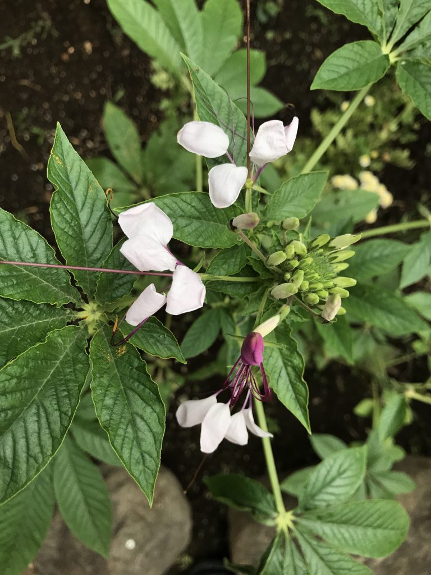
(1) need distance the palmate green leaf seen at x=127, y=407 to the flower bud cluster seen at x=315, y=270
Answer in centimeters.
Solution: 9.6 centimeters
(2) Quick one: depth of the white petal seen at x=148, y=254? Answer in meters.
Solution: 0.232 meters
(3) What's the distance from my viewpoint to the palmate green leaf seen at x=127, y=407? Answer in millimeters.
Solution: 246 millimeters
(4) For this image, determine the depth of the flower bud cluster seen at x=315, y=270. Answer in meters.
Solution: 0.258 meters
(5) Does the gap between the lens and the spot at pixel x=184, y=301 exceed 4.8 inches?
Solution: Yep
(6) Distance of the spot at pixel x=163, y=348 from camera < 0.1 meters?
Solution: Nope
